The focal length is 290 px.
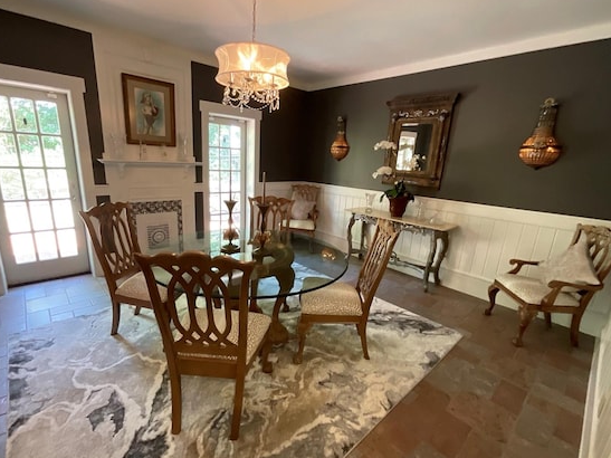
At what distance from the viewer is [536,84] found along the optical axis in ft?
8.91

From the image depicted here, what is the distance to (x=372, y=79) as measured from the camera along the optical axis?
3.81m

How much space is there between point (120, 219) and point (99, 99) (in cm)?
139

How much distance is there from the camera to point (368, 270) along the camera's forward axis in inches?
82.9

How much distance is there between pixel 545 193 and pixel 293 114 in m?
3.28

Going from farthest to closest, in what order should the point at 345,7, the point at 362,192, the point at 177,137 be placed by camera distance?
1. the point at 362,192
2. the point at 177,137
3. the point at 345,7

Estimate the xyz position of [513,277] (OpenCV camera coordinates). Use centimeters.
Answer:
(179, 43, 260)

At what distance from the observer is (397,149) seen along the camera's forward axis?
3.67 meters

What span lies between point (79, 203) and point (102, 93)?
1148 millimetres

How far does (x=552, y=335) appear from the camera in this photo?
254cm

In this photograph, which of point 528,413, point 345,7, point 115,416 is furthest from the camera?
point 345,7

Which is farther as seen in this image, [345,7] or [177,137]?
[177,137]

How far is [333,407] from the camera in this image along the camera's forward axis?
1.62 metres

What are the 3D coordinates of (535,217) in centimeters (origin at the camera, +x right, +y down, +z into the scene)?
(213, -10, 281)

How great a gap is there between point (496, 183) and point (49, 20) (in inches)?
173

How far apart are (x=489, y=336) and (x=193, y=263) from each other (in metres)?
2.49

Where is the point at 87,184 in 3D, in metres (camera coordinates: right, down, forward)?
(-2.22, -0.45, 2.79)

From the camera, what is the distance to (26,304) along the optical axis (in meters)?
2.40

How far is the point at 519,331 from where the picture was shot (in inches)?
90.7

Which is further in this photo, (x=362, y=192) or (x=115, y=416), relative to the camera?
(x=362, y=192)

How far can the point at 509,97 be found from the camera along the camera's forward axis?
2.87 meters

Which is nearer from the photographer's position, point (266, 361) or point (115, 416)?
point (115, 416)

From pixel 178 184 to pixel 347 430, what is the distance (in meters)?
3.06
